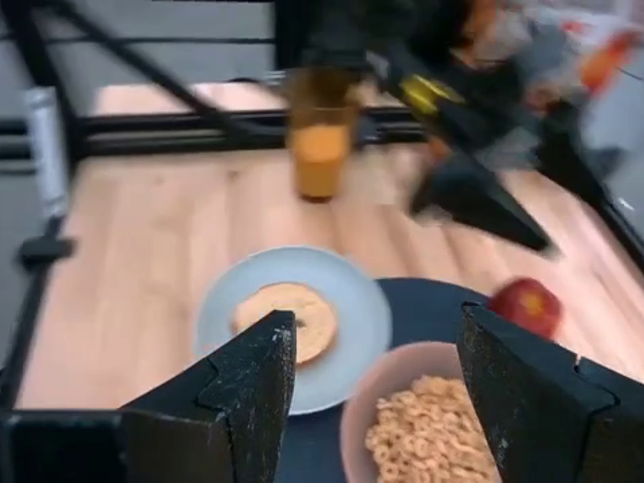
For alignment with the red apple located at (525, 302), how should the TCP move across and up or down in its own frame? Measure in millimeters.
right: 167 and down: 145
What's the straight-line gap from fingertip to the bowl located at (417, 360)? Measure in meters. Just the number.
0.313
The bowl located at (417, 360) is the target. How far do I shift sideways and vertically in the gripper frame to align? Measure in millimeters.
right: 60 and down: 188
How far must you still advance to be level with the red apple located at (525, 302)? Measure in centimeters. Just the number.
27.8
